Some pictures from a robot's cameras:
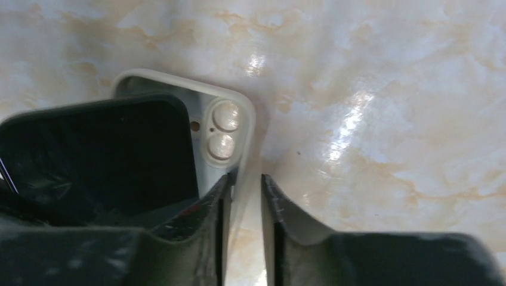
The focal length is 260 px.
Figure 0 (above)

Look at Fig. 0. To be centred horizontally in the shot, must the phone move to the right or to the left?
right
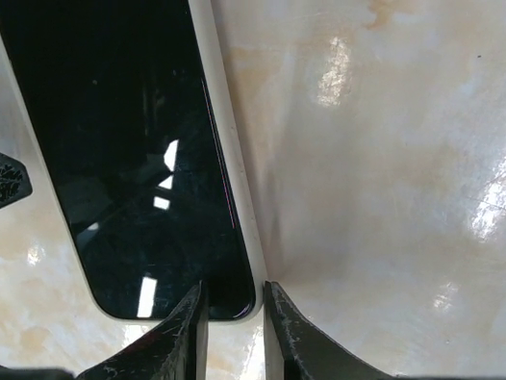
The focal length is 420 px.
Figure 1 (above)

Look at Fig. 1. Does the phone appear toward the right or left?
left
